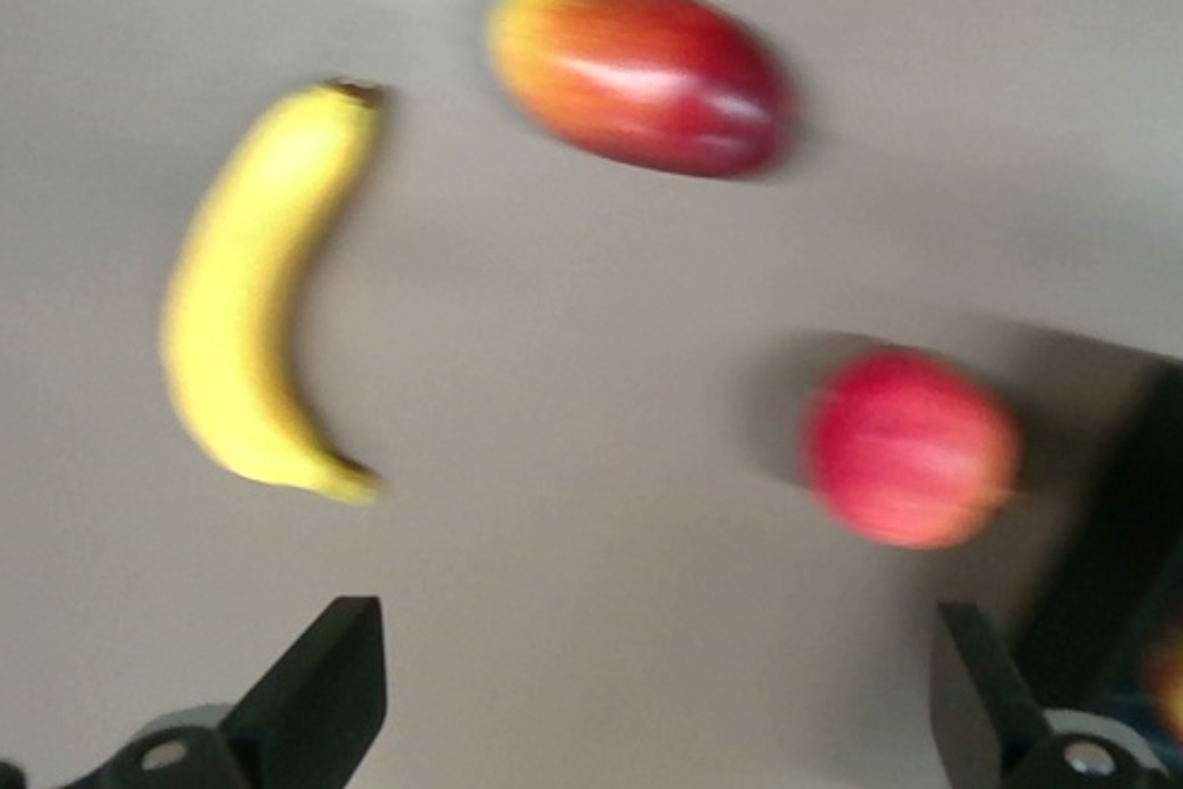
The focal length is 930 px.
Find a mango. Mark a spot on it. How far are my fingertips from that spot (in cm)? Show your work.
Where the fingertips would meet: at (657, 649), depth ~ 16.4 cm
Mango: at (641, 77), depth ~ 33.9 cm
Ahead = object depth - fingertip depth = 33.9 - 16.4 = 17.5 cm
Right of the fingertips ~ -1.7 cm
Down from the fingertips ~ -14.2 cm
Straight-line distance = sqrt(ahead**2 + right**2 + down**2) = sqrt(17.5**2 + (-1.7)**2 + (-14.2)**2) = 22.6 cm
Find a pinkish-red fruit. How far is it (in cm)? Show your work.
Pixel: (913, 449)
Edge pixels: (838, 519), (972, 385)
Span in the image = sqrt((972 - 838)**2 + (519 - 385)**2) = 190 px
Real span ~ 7.5 cm
Depth = focal length * real span / span in the image = 930 * 7.5 / 190 = 36.7 cm
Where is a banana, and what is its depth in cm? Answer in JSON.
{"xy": [255, 300], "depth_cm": 39.4}
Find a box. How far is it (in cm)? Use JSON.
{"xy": [1141, 516], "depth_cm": 36.8}
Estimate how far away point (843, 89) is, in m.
0.390
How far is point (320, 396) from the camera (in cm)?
43.5
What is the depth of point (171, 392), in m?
0.439
